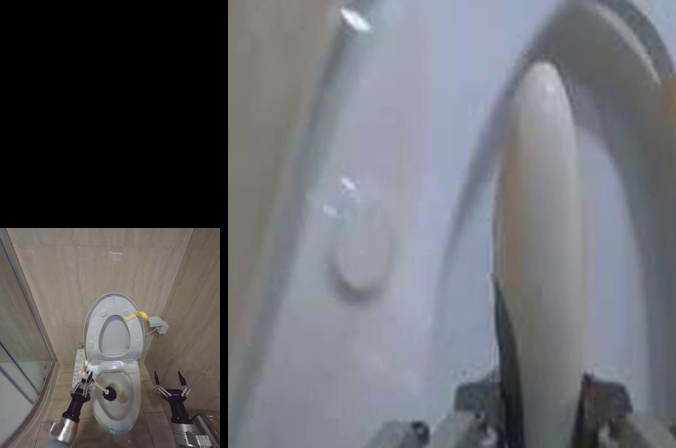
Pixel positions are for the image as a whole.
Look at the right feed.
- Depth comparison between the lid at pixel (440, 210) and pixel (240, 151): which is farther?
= pixel (240, 151)
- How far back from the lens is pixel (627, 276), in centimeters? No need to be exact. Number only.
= 55
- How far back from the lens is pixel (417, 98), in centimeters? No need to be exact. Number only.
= 43
